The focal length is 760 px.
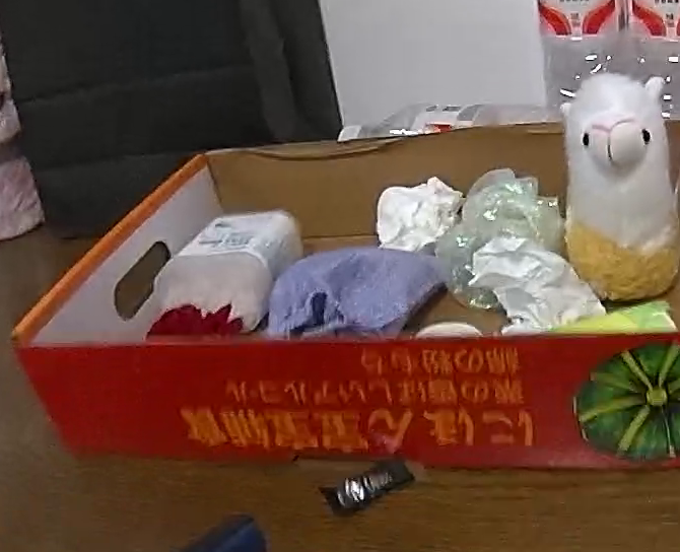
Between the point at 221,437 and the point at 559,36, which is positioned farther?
the point at 559,36

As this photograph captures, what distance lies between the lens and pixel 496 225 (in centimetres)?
37.5

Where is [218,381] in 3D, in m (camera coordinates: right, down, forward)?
(-0.050, 0.042, 0.303)

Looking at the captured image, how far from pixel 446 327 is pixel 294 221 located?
0.177 metres

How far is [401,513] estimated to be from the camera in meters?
0.283

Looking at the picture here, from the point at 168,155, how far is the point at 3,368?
0.663 ft

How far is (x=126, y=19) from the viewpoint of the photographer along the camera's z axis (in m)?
0.521

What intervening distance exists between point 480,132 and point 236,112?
17.7 cm

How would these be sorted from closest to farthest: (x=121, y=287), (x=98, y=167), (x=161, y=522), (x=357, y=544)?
(x=357, y=544) < (x=161, y=522) < (x=121, y=287) < (x=98, y=167)

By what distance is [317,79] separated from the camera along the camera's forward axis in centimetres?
59.1

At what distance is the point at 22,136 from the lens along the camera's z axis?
609 mm

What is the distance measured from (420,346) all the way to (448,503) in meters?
0.067

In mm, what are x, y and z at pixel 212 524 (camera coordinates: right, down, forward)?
(-56, 102, 301)

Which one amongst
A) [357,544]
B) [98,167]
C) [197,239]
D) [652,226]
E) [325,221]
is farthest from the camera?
[98,167]

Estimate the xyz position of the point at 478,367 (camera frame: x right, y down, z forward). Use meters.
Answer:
(0.049, 0.033, 0.263)

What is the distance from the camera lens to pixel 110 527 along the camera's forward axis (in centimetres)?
31.2

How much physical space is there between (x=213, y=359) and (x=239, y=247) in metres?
0.138

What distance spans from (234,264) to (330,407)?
0.146 m

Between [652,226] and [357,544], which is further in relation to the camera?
[652,226]

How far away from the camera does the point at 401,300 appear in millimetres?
371

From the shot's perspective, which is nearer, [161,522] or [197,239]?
[161,522]

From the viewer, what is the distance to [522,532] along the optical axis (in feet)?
0.857

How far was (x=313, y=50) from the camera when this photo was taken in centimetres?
58.2
